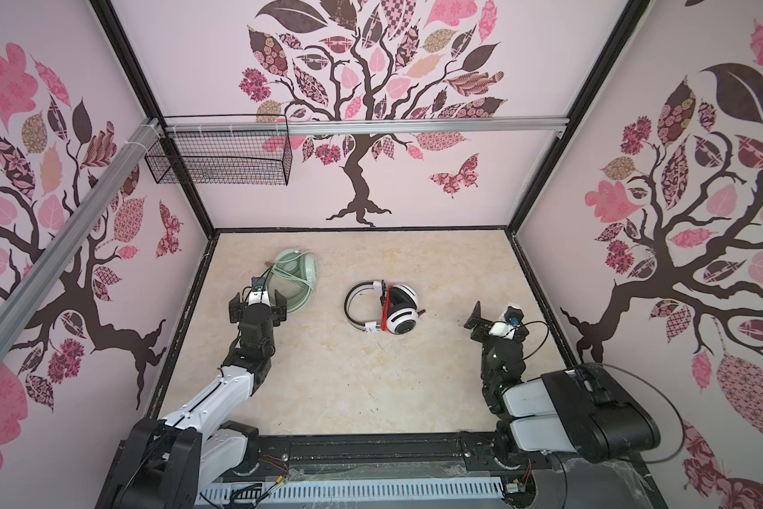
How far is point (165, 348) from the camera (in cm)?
97.7
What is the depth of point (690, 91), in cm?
63.1
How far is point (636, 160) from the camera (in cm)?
75.3
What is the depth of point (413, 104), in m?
0.913
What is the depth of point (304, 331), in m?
0.972
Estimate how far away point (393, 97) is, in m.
0.895
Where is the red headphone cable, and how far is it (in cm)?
(386, 297), 95.2 cm
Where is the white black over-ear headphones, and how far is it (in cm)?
(401, 311), 89.9 cm
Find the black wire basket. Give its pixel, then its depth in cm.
(254, 149), 95.9 cm
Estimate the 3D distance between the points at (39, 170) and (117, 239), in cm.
22.9
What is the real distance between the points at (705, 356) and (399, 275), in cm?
71.9
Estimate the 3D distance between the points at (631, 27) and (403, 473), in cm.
116.3
